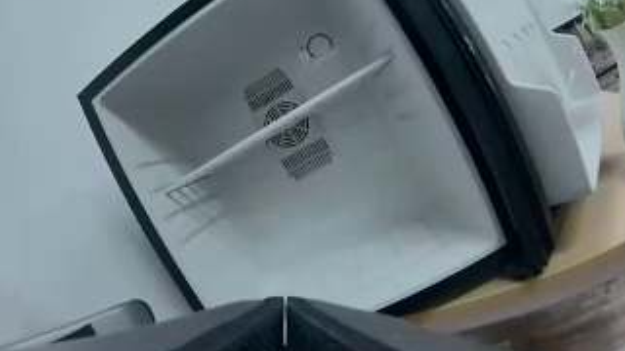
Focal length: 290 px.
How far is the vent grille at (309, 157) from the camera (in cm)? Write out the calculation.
True size ≈ 8.6 cm
Edges: (287, 169), (329, 148)
Apparent size = √((329 − 287)² + (169 − 148)²) = 47 px
Depth = focal length × true size / apparent size = 290 × 8.6 / 47 = 53.1 cm
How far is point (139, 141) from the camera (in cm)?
41.2
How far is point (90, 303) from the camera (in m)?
0.455
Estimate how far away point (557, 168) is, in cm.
23.8
